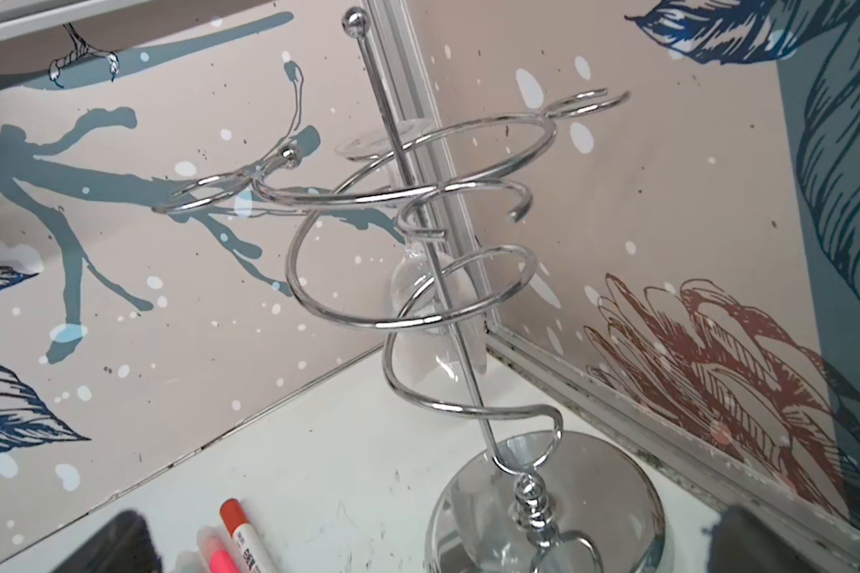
- am i left of the opaque red pen cap @ (231, 511)
- nope
- Is the chrome spiral stand @ (549, 570) within a radius of 16 cm around the gripper fingertips?
- nope
- Say the depth of the opaque red pen cap @ (231, 511). Answer in centimetres.
- approx. 44.3 cm
